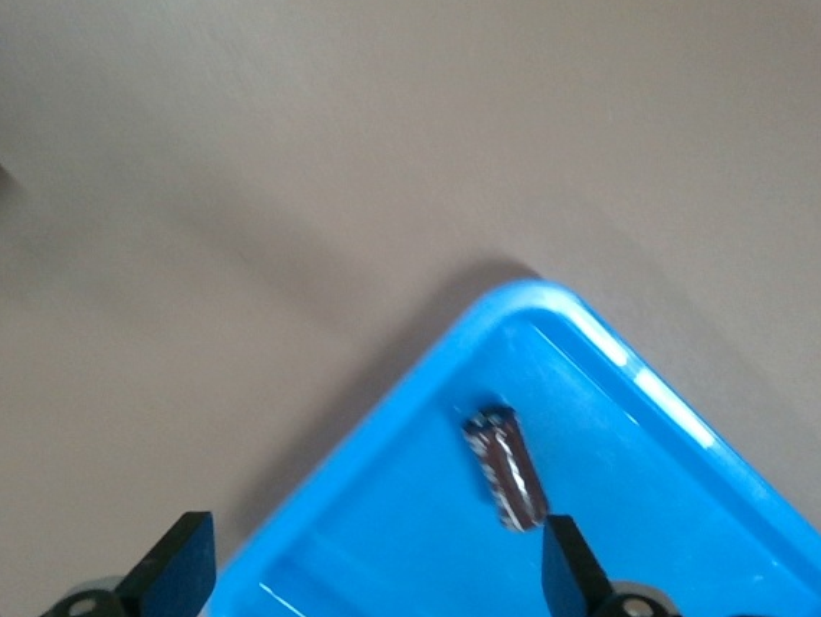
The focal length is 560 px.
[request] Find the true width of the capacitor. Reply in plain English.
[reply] I'd put it at 2.5 cm.
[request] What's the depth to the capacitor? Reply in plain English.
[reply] Maybe 28.3 cm.
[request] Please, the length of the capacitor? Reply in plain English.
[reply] Roughly 6.7 cm at its longest.
